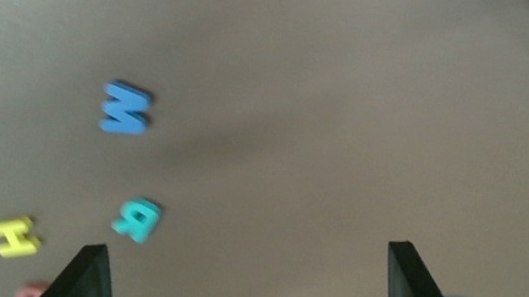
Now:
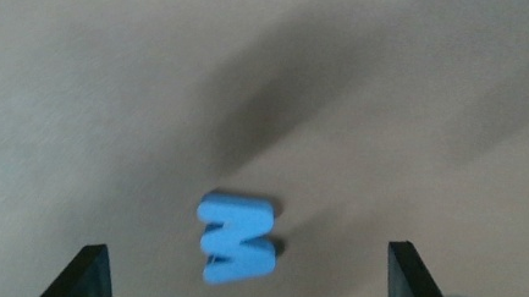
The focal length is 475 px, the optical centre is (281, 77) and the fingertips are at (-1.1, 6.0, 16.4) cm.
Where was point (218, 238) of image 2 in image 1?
[114, 106]
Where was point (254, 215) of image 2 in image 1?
[138, 99]
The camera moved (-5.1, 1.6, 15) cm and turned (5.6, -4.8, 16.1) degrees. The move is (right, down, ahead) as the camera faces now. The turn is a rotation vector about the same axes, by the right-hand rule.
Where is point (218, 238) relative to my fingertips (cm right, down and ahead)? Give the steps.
In image 1: (114, 106)
Lens distortion: small
With the camera's turn undone = (114, 106) rotated by (-5.6, 4.8, -16.1) degrees = (176, 191)
Parallax in y = 191 - 238 = -47 px
Pixels from centre = 191 - 77 = 114 px
Depth = (focal length * move down - pixels from centre * move ahead) / parallax = (475 * 1.6 - 114 * 15) / (-47) = (760 - 1710) / (-47) = -950 / (-47) = 20.2 cm
Right of the camera = (x - centre x) * depth / focal length = (218 - 281) * 20.2 / 475 = -2.7 cm
Down from the camera = (y - centre y) * depth / focal length = (238 - 77) * 20.2 / 475 = 6.8 cm
Offset = (right, down, depth) - fingertips = (-2.7, 6.8, 20.2) - (-1.1, 6.0, 16.4) = (-1.6, 0.8, 3.8) cm
Between the fingers? no
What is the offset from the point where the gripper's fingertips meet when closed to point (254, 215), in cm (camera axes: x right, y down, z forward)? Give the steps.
In image 1: (138, 99)
Lens distortion: small
With the camera's turn undone = (138, 99) rotated by (-5.6, 4.8, -16.1) degrees = (196, 178)
Parallax in x = 196 - 254 = -58 px
Pixels from centre = 196 - 281 = -85 px
Depth = (focal length * move right - pixels from centre * move ahead) / parallax = (475 * (-5.1) - (-85) * 15) / (-58) = (-2422.5 - (-1275)) / (-58) = -1147.5 / (-58) = 19.8 cm
Right of the camera = (x - centre x) * depth / focal length = (254 - 281) * 19.8 / 475 = -1.1 cm
Down from the camera = (y - centre y) * depth / focal length = (215 - 77) * 19.8 / 475 = 5.8 cm
Offset = (right, down, depth) - fingertips = (-1.1, 5.8, 19.8) - (-1.1, 6.0, 16.4) = (0.0, -0.2, 3.4) cm
Between the fingers? no
